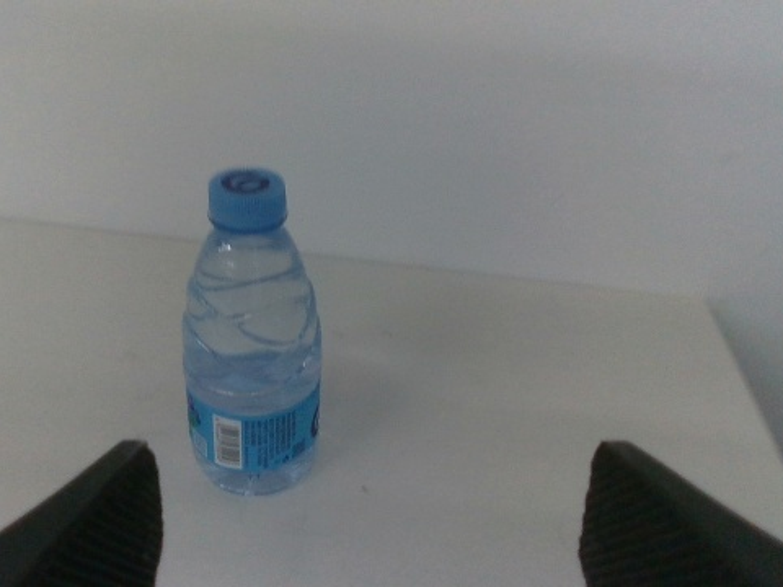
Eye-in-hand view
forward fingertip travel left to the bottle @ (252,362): 189 millimeters.
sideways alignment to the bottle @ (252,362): Left 45 millimeters.
